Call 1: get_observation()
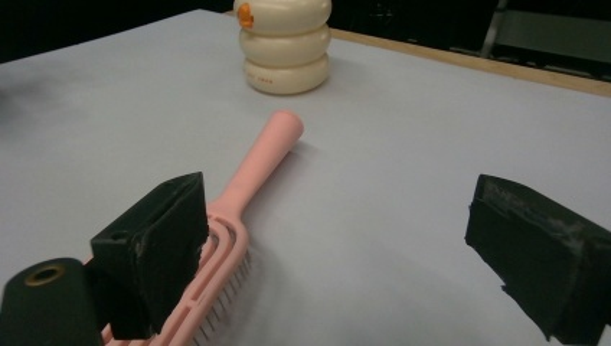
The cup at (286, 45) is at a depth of 315mm.
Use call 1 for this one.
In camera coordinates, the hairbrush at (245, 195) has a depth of 208mm.
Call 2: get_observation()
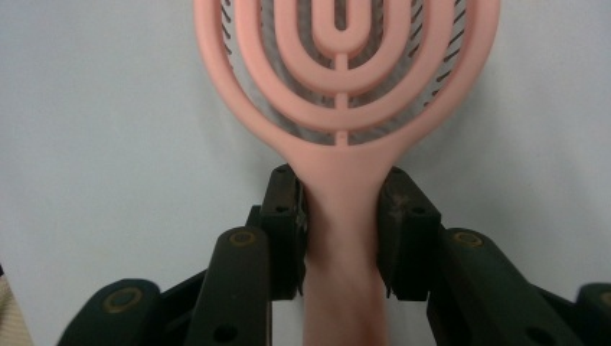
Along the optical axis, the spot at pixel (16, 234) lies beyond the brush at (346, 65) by 41mm.
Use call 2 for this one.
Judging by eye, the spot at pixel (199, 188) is 110mm from the camera.
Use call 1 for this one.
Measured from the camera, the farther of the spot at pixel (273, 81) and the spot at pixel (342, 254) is the spot at pixel (273, 81).
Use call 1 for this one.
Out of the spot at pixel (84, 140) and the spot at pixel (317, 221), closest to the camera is the spot at pixel (317, 221).
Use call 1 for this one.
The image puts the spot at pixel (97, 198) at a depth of 240mm.
